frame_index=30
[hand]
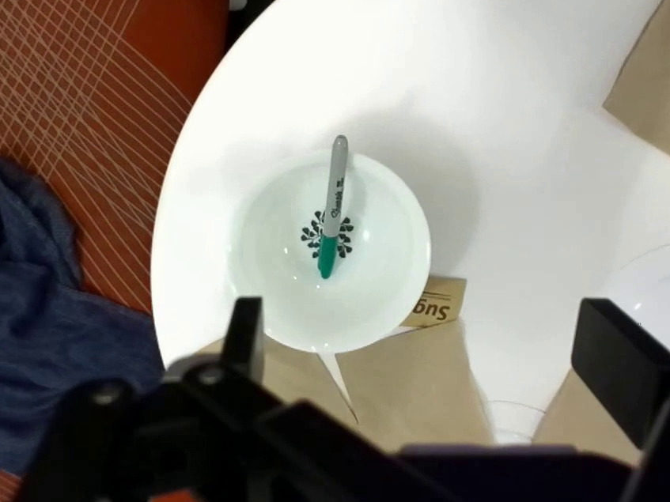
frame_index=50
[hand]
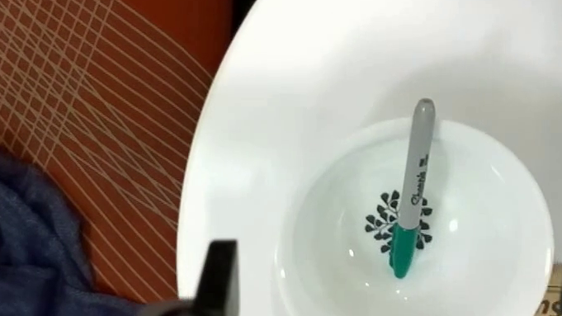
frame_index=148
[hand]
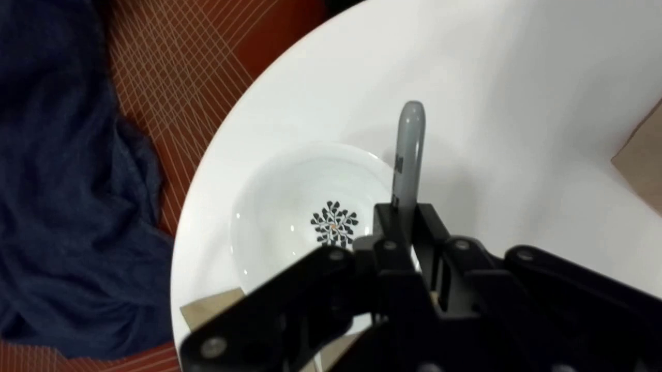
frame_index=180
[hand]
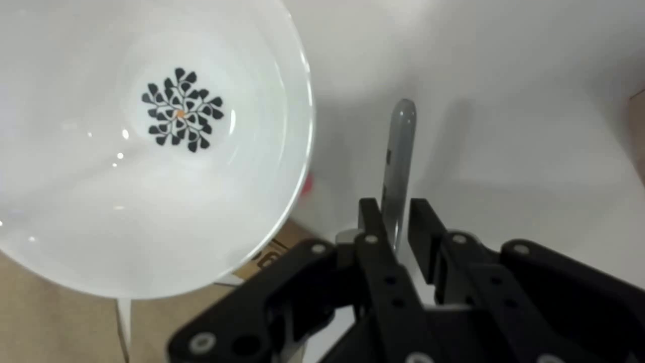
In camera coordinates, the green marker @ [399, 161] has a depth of 0.168 m.
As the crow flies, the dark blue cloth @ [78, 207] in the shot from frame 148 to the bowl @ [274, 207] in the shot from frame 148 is 0.456 m.
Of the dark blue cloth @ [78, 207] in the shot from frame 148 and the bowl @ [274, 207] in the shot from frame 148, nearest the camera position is the bowl.
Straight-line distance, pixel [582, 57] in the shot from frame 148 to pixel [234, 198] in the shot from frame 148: 0.319 m.
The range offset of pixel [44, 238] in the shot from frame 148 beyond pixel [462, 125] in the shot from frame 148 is 0.293 m.
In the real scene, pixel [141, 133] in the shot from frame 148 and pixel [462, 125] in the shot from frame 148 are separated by 0.542 m, point to point.
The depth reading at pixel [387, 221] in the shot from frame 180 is 0.175 m.
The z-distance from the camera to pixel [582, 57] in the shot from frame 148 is 0.305 m.
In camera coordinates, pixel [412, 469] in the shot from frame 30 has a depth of 0.082 m.
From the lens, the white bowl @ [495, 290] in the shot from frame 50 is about 0.340 m away.
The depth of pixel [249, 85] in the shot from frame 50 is 0.374 m.
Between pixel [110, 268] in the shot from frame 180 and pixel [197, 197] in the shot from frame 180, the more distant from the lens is pixel [197, 197] in the shot from frame 180.
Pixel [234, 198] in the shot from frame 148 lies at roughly 0.356 m from the camera.
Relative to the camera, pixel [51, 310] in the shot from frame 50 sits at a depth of 0.661 m.
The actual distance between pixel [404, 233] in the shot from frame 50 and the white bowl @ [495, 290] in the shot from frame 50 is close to 0.060 m.
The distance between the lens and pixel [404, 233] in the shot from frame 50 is 0.348 m.
